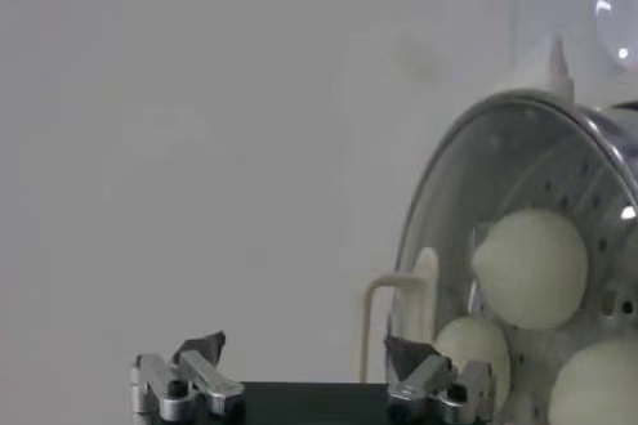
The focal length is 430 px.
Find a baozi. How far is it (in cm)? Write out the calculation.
Location: (532, 264)
Opposite edges: (511, 212), (555, 325)
Size in the image = sqrt((555 - 511)**2 + (325 - 212)**2) = 121 px
True size ~ 8.0 cm
Distance from the camera = focal length * true size / size in the image = 430 * 8.0 / 121 = 28.4 cm
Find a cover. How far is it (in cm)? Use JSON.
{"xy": [520, 155], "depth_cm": 28.8}
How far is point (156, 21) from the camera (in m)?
0.579
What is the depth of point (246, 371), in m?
0.570
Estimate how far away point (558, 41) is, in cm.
53.8
